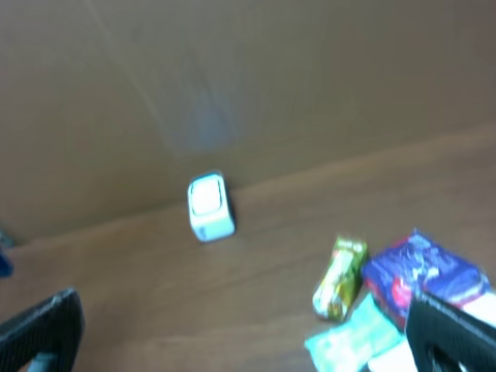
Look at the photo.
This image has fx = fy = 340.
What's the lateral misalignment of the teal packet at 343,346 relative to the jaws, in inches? For the teal packet at 343,346: 5.5 inches to the right.
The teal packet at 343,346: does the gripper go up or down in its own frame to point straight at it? For pointing at the teal packet at 343,346, the required vertical shift in the gripper frame is down.
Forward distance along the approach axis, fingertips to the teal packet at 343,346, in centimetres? Approximately 26.4 centimetres.
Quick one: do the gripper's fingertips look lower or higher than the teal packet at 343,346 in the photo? The gripper's fingertips are higher in the photo.
